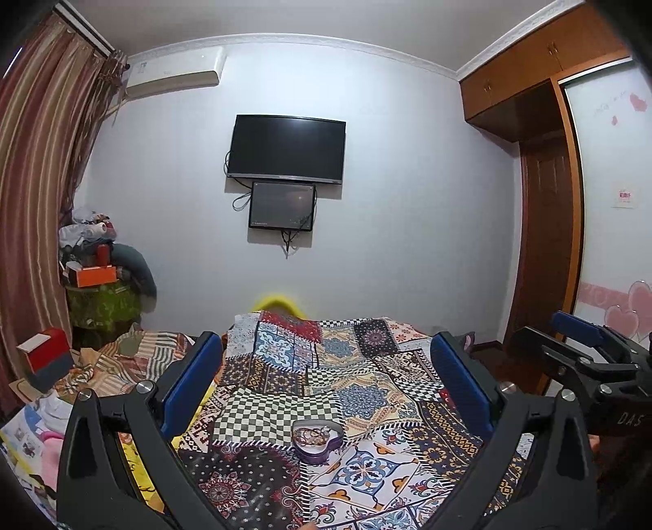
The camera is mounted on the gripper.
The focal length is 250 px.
Need to know the nearer one: the purple heart-shaped box or the patchwork bedspread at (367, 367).
=> The purple heart-shaped box
Tell me how wide the small screen is. Use m. Round it.
=> About 0.41 metres
For this image, determine the depth of the wall television. Use m. Round it.
=> About 1.45 metres
